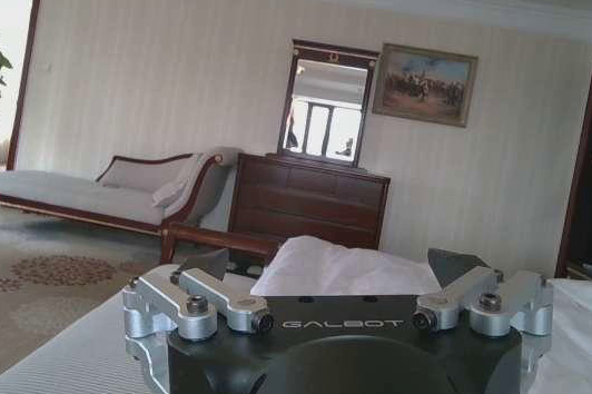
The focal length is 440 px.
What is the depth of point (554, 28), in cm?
358.9
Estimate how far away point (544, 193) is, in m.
3.609
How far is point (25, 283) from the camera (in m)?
2.350
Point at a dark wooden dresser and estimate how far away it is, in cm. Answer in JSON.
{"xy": [285, 198], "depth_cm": 327.3}
